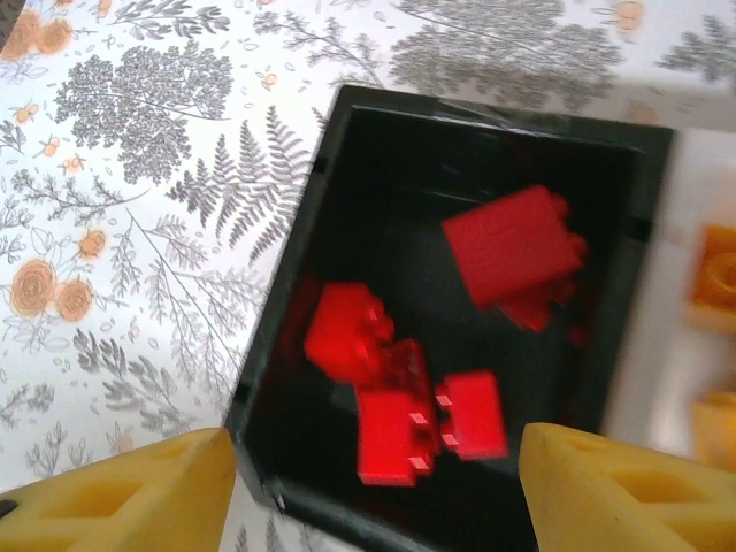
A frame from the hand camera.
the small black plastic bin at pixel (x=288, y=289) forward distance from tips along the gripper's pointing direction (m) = 0.079
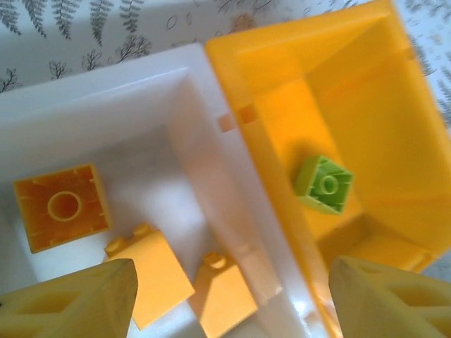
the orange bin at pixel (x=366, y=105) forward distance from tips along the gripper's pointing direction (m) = 0.124
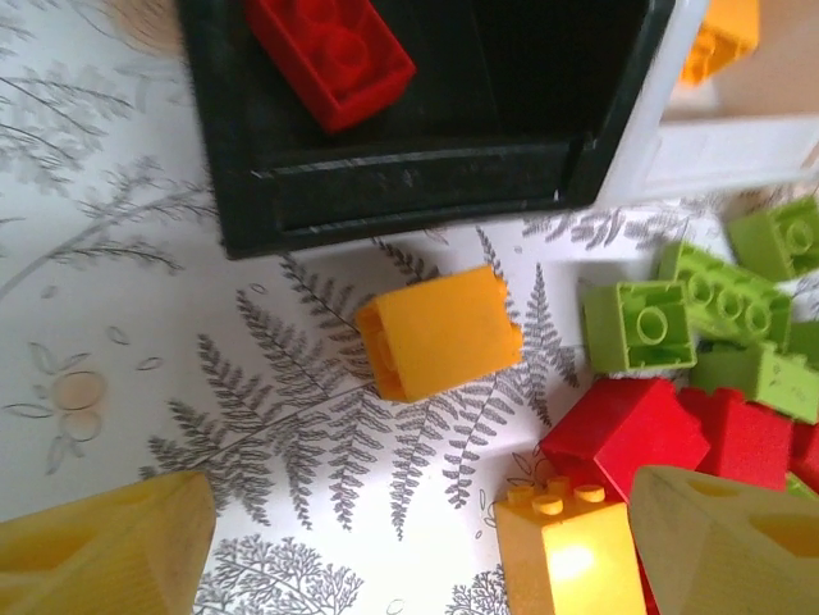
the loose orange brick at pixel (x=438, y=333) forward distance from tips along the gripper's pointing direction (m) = 0.057
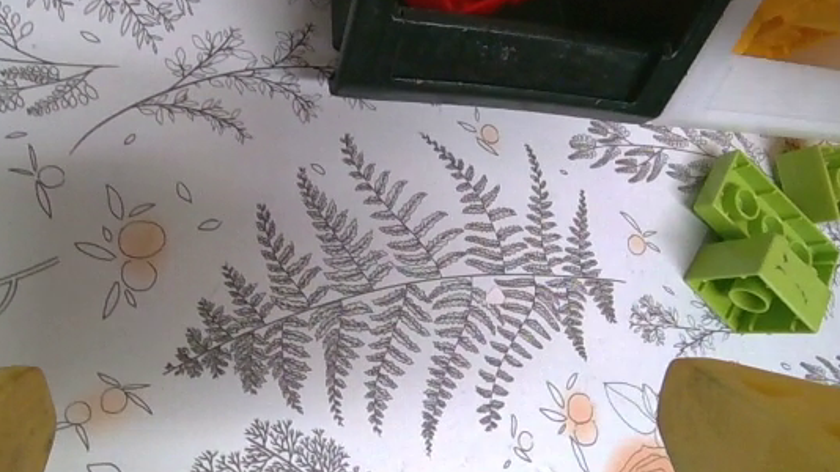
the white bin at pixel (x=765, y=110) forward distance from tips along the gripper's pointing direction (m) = 0.143
